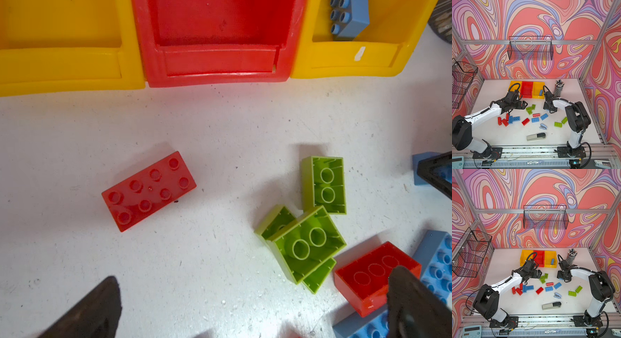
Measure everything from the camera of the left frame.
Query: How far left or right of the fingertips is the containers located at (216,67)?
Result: 0.012 metres to the left
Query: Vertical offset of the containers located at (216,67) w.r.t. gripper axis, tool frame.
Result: 0.063 metres up
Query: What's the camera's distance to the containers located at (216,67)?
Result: 0.190 metres
